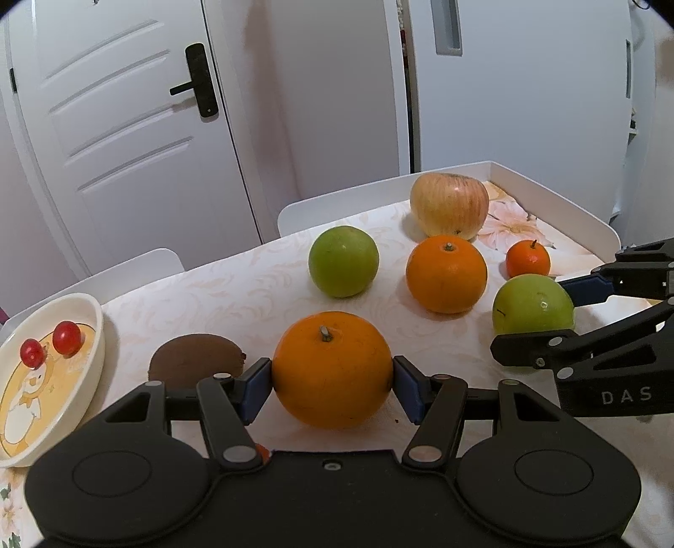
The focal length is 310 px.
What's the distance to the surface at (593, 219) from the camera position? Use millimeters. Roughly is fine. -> 215 millimeters
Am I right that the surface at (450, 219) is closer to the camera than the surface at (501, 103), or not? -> yes
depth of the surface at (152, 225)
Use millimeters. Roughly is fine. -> 1035 millimeters
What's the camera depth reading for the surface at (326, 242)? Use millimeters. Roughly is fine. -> 221 millimeters
